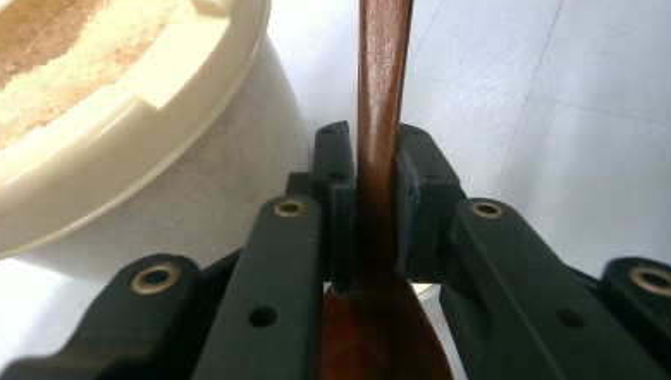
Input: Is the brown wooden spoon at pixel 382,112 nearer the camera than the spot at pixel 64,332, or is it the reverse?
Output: It's the brown wooden spoon at pixel 382,112.
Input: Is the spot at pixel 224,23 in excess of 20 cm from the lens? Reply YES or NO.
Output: NO.
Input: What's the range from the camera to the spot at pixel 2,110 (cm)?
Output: Estimated at 13.7 cm.
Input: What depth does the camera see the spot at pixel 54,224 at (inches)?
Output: Roughly 4.7 in from the viewpoint.
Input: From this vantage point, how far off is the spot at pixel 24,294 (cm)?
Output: Roughly 28.1 cm from the viewpoint.
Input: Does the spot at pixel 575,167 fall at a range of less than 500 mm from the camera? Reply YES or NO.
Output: YES.
